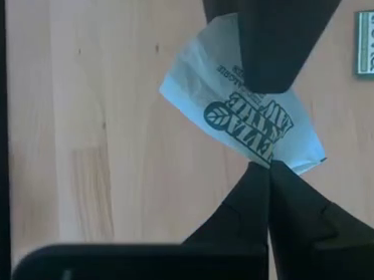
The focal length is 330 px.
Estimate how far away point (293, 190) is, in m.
0.083
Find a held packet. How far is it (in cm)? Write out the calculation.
Location: (252, 124)
Endpoints: (190, 43), (278, 160)
Size in the image = √((278 − 190)² + (160 − 43)²) = 146 px
Real size ≈ 4.6 cm
Distance = focal length × real size / size in the image = 330 × 4.6 / 146 = 10.4 cm
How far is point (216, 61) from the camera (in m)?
0.097
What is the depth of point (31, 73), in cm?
28.3
